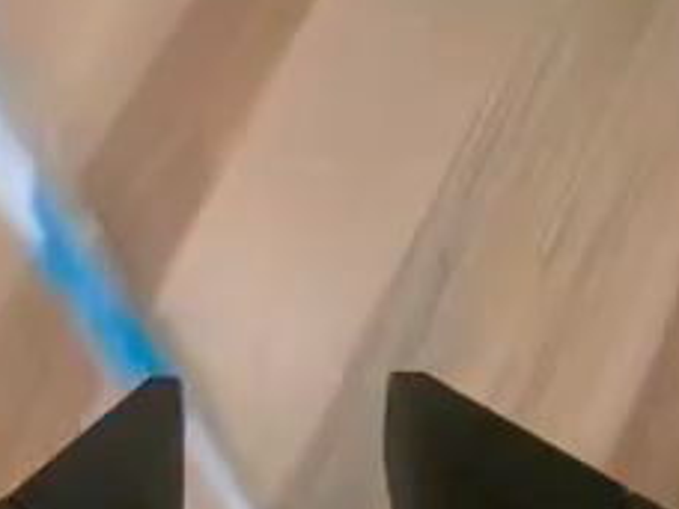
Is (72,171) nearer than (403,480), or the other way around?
(403,480)

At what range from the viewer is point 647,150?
0.205m

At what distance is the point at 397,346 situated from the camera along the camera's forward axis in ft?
0.663

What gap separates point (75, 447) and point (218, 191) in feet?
0.438

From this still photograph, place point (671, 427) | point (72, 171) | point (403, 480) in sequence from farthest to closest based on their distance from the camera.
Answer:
point (72, 171) → point (671, 427) → point (403, 480)

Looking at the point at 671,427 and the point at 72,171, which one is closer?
the point at 671,427

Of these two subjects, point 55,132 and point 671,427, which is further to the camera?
point 55,132

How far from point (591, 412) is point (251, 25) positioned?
0.110 metres

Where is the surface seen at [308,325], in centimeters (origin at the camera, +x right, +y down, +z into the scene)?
(-0.7, 1.5, 20.4)

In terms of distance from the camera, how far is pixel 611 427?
0.196 meters

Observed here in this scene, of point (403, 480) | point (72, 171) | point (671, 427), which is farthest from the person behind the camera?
point (72, 171)

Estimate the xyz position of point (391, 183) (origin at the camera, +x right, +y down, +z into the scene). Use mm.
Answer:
(10, -15, 209)

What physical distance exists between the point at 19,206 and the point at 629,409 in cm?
13.4

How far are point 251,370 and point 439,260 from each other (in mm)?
45

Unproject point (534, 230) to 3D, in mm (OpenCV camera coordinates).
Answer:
(39, -5, 204)

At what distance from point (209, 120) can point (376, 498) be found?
89 mm

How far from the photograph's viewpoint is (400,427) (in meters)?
0.101

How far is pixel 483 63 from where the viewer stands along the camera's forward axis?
0.212 m

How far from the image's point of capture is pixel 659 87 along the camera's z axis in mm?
208

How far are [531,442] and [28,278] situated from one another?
15.0 centimetres

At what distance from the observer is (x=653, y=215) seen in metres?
0.203

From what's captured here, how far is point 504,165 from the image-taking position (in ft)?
0.680

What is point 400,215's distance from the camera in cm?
20.7
